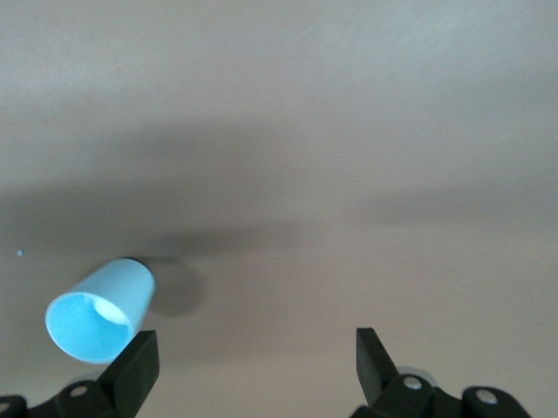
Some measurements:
Question: Still short of the brighter blue cup after the jaws advance 10 inches straight ahead? Answer yes or no.
Answer: no

Question: Give me the side offset to the brighter blue cup, measured from the fingertips. (Unit: inches)
Answer: left 6.6 inches

